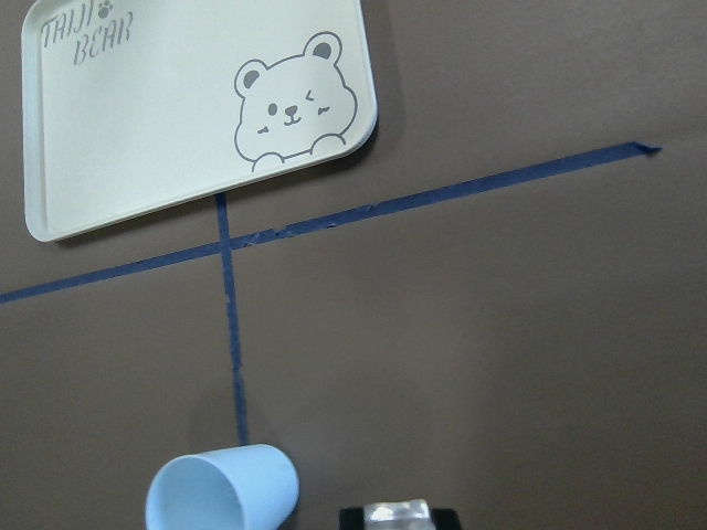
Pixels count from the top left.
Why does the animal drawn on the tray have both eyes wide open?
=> It doesn't; the bear on the tray is winking, with one eye closed.
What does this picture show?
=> It shows a brownish surface marked with blue tape, holding a white tray with a bear on it and a light blue cup tipped on its side.
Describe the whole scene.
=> A white tray with a cartoon bear drawing lies at the upper left of a brownish surface, and a light blue cup lies on its side at the lower left. Strips of blue tape cross on the surface between them. Part of what looks like the gripper shows at the bottom edge.
So how far is point x=560, y=48 from the cup located at x=220, y=490? Tell me briefly.
=> Roughly 38.9 centimetres.
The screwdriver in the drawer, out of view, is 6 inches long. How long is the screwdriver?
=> The screwdriver is 6 inches long.
